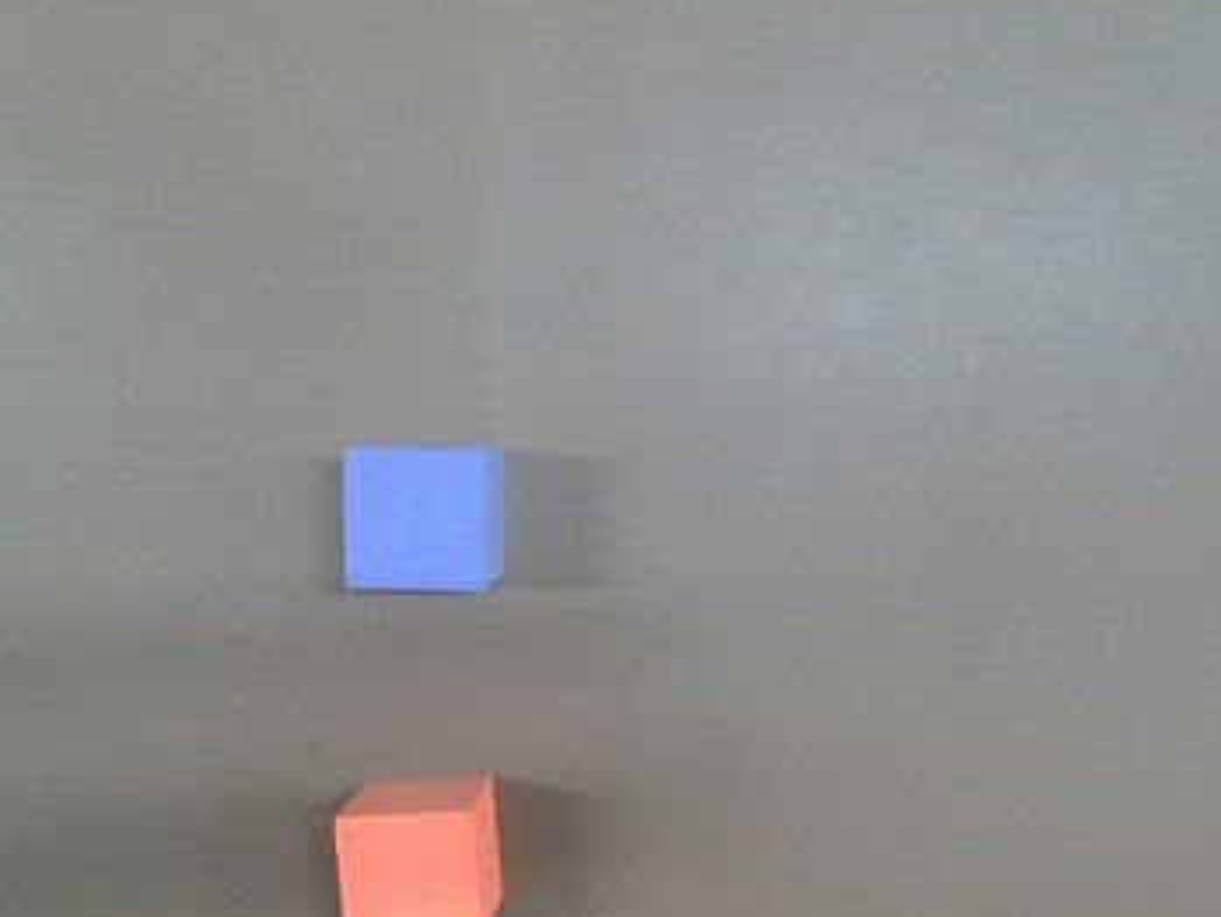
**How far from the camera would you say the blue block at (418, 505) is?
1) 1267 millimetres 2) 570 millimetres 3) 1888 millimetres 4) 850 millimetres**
2

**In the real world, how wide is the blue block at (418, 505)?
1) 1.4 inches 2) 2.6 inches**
2

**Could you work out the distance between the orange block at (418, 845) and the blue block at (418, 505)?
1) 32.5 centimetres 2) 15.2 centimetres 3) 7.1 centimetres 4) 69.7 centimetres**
2

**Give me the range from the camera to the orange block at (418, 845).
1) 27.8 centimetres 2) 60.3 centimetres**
2

